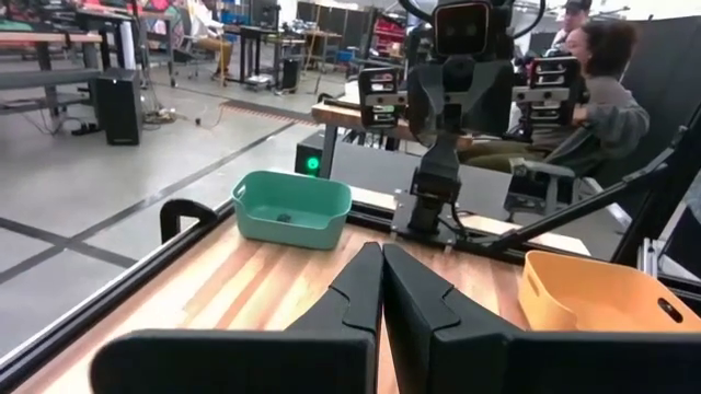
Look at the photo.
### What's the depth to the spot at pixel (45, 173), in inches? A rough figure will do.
98

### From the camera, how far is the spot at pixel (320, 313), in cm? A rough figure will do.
6

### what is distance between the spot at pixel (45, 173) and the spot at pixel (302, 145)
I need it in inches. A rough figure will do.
74

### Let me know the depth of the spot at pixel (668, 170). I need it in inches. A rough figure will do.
22

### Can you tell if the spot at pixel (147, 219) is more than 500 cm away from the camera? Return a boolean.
false

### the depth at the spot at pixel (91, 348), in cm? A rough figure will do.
39

